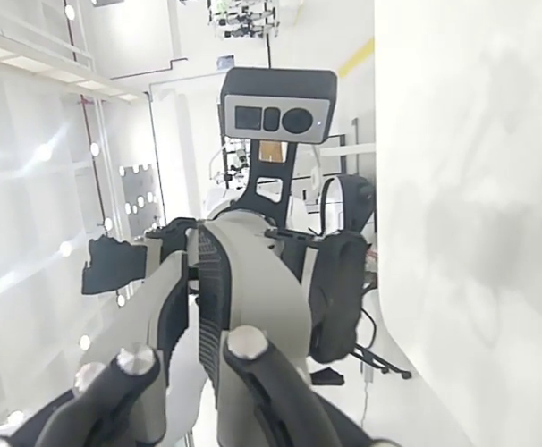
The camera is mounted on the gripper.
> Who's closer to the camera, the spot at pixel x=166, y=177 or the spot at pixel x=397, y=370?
The spot at pixel x=397, y=370 is in front.
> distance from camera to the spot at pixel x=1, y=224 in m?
About 4.81 metres.
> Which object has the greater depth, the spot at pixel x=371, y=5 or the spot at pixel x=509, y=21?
Probably the spot at pixel x=371, y=5.
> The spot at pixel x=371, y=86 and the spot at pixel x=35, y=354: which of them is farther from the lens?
The spot at pixel x=35, y=354 is the farther one.
